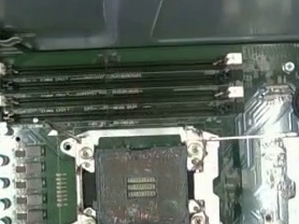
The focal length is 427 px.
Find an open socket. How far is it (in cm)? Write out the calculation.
Pixel: (140, 186)
Opposite edges: (78, 189), (212, 184)
Span in pixels = √((212 − 78)² + (189 − 184)²) = 134 px
Real span ≈ 8.6 cm
Depth = focal length × real span ÷ span in pixels = 427 × 8.6 ÷ 134 = 27.4 cm
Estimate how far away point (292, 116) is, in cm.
27.8
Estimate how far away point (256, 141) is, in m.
0.278
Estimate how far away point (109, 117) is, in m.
0.278
